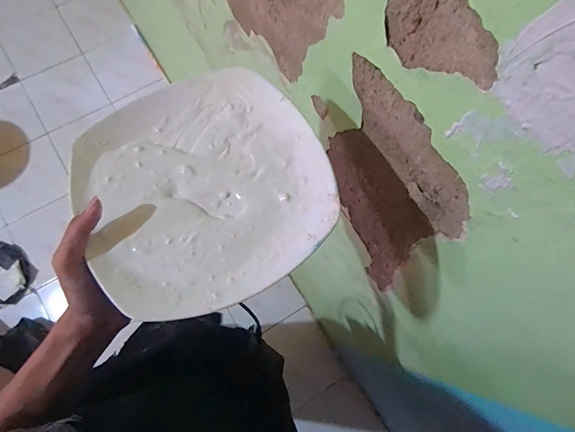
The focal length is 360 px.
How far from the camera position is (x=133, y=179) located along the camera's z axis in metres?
0.348

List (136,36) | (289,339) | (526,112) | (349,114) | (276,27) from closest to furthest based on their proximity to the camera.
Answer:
(526,112), (349,114), (276,27), (289,339), (136,36)

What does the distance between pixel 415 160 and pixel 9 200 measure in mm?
1659

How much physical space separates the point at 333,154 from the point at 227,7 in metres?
0.314

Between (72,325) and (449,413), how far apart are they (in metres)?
1.377

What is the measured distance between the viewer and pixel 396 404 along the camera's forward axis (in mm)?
1369

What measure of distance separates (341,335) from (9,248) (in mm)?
1355

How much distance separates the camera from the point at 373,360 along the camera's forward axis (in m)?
1.407

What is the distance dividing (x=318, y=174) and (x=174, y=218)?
0.461 ft

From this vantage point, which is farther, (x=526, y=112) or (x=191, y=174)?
(x=191, y=174)

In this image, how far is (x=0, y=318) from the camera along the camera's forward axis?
4.342ft

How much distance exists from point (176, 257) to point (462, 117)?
26.4 centimetres

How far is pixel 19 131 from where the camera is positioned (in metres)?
1.522

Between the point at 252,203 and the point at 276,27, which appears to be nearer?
the point at 252,203

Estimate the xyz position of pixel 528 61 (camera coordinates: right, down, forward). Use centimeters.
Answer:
(14.4, -9.3, 22.5)

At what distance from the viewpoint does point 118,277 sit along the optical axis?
0.307 meters

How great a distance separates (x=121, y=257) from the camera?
0.316m

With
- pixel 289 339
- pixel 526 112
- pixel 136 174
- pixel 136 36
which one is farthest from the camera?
pixel 136 36

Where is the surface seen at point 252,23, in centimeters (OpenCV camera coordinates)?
(-5.3, -28.5, 53.8)

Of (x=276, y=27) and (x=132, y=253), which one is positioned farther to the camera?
(x=276, y=27)

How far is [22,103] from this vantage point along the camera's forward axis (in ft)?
5.026

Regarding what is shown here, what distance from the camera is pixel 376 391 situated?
1.393 m

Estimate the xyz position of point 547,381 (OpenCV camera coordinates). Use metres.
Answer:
(0.258, 0.164, 0.374)
